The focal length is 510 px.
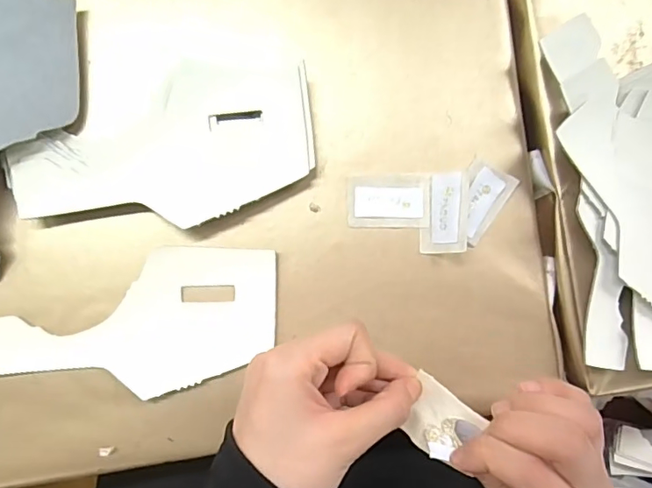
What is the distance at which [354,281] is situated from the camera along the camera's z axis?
34.4 centimetres

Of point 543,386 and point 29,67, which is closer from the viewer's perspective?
point 543,386

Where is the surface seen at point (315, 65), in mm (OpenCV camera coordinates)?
(-6, -118, 351)

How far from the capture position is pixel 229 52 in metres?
0.346

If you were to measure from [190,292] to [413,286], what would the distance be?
0.147m

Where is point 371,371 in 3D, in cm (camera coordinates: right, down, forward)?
(2.3, 6.3, 24.9)

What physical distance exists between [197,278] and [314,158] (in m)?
0.109

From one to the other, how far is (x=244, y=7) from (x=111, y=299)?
211 millimetres

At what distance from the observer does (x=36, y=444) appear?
0.331m

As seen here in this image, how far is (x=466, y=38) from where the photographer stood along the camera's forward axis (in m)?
0.356

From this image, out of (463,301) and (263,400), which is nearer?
(263,400)

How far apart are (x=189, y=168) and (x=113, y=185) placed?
4.8 centimetres

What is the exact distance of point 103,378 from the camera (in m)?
0.334

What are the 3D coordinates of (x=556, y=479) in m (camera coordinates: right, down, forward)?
(0.102, 0.104, 0.214)

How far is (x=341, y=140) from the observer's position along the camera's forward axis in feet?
1.140

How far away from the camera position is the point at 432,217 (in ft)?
1.125

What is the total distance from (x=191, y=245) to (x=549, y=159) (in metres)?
0.249

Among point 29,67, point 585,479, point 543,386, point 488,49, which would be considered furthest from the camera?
point 488,49

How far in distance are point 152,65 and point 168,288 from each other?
0.143 metres

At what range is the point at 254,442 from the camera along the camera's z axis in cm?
22.8

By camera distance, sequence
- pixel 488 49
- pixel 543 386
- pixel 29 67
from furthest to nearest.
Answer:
pixel 488 49 → pixel 29 67 → pixel 543 386

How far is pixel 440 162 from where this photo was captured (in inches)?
13.72

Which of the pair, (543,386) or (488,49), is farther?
(488,49)
